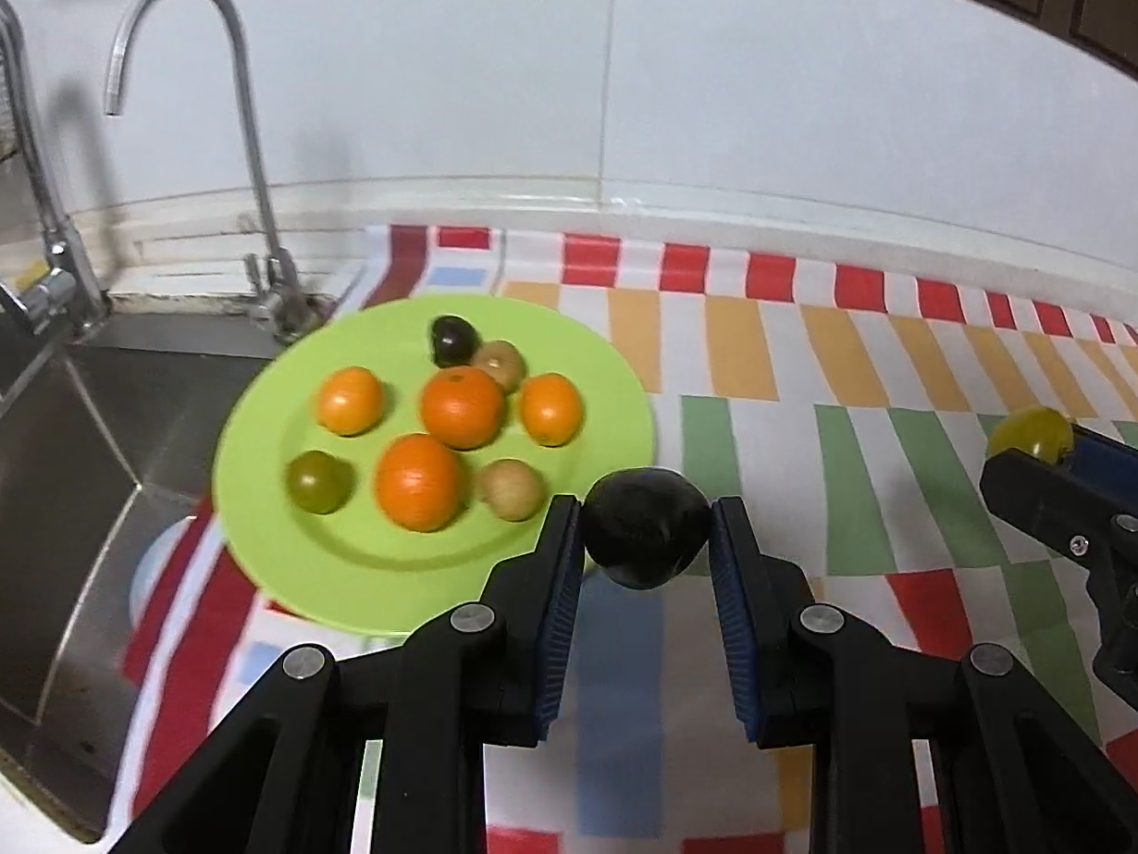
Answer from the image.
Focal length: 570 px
1. how wide the dark fruit seen at (644, 523) is?
about 2.6 centimeters
2. From the camera, how far is the dark fruit seen at (644, 523)?
about 11.1 centimeters
3. Which has the larger distance to the camera, the green plate seen at (346, 569) or the colourful striped cloth seen at (839, 397)?
the colourful striped cloth
